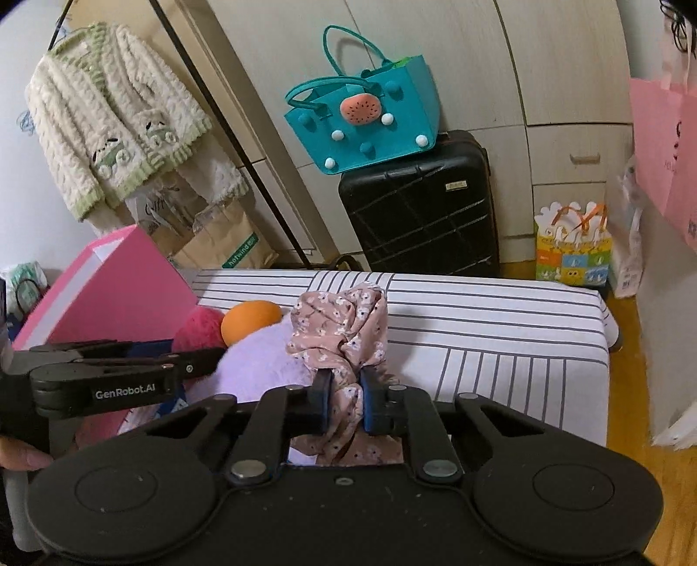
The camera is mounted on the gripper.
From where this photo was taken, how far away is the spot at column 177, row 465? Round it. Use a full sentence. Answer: The spot at column 177, row 465 is at a depth of 5 centimeters.
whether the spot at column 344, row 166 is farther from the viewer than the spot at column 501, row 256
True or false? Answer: false
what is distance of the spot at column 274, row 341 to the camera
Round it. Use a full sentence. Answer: From the viewpoint of this photo, the spot at column 274, row 341 is 19 centimeters away.
